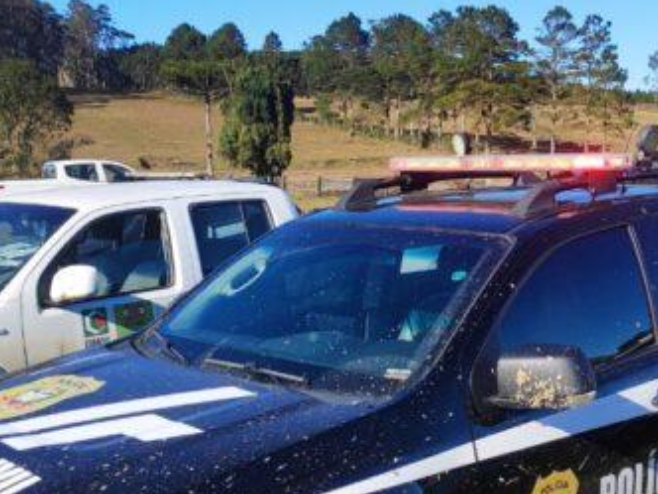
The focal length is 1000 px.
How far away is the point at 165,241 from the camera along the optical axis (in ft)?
20.8

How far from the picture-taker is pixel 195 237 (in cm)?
644

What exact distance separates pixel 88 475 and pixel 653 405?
1925 millimetres

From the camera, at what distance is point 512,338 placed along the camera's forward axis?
3108mm

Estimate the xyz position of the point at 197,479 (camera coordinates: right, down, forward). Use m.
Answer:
(-0.32, 0.57, 2.44)

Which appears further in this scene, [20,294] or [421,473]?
[20,294]

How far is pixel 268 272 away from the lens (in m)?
3.95

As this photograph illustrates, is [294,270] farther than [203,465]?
Yes

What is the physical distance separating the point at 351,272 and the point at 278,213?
10.7ft

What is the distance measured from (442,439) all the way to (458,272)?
27.1 inches

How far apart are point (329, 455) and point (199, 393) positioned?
0.61 m

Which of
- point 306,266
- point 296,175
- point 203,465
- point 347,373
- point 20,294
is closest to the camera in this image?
point 203,465

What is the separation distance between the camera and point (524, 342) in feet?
10.3

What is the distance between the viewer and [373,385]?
9.59ft

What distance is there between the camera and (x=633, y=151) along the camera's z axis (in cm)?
489

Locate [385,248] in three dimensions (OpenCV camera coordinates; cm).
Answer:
(21, 1, 368)

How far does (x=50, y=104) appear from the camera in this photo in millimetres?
76884

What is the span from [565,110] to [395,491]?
7274 centimetres

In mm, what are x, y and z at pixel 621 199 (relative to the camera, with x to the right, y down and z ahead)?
(1096, -177, 3703)

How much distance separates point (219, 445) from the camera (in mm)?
2604

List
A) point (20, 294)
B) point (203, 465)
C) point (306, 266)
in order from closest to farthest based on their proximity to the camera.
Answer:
point (203, 465) < point (306, 266) < point (20, 294)

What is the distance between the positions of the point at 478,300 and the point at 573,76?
71.9m
